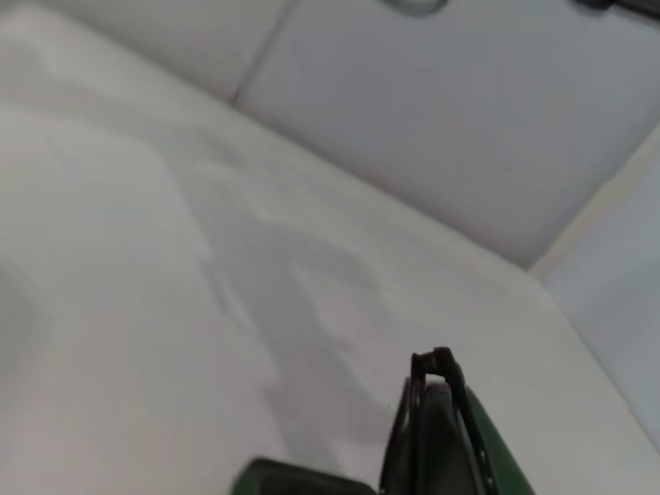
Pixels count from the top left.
- What depth does the camera see the spot at pixel column 212, row 469 at?
Options: 9.7 cm | 16.5 cm | 5.6 cm | 28.3 cm
- 28.3 cm
- The spot at pixel column 493, row 174 or the spot at pixel column 339, row 240, which one's closer?
Options: the spot at pixel column 339, row 240 | the spot at pixel column 493, row 174
- the spot at pixel column 339, row 240
- Which object lies further away from the lens, the spot at pixel column 153, row 27 or the spot at pixel column 64, row 345?
Options: the spot at pixel column 153, row 27 | the spot at pixel column 64, row 345
- the spot at pixel column 153, row 27
- What distance separates the spot at pixel column 402, row 173 from the camera?
Options: 18.3 cm | 36.0 cm | 9.3 cm | 71.1 cm
- 71.1 cm
- Estimate the camera's range to the spot at pixel column 306, row 152.
Options: 20.6 cm | 11.6 cm | 36.8 cm | 65.7 cm
- 65.7 cm
